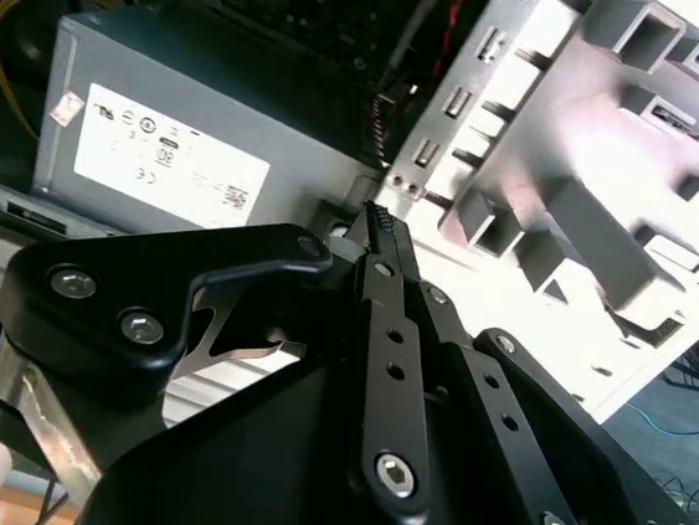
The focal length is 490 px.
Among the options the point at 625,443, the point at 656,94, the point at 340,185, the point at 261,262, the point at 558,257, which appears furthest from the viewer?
the point at 625,443

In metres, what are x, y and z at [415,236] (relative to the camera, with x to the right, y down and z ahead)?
(0.054, -0.021, 0.403)

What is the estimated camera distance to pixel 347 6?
306mm

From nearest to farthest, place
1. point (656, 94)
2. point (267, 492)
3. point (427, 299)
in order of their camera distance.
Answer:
point (267, 492) < point (427, 299) < point (656, 94)

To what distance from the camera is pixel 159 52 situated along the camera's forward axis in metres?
0.201

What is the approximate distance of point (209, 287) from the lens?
0.092m

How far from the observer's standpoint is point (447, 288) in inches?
16.90

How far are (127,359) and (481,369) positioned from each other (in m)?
0.065

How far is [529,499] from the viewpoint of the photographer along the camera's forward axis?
0.070 meters

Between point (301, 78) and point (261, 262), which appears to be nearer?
point (261, 262)

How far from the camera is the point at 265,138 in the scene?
205 millimetres

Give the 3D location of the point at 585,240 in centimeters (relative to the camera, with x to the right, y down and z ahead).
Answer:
(15.4, -1.5, 32.3)

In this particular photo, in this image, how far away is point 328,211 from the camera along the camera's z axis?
0.214 metres

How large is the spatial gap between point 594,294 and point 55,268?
430mm

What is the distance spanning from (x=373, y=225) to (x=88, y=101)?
0.443 feet

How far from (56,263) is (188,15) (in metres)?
0.253

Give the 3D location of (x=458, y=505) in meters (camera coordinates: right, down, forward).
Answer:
(0.016, 0.037, 0.073)

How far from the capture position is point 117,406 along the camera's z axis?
0.241 feet

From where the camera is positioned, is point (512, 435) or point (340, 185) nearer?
point (512, 435)

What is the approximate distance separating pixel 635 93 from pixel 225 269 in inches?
13.38

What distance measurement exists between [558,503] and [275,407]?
45mm

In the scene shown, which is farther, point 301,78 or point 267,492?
point 301,78

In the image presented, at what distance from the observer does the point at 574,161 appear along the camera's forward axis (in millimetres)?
361
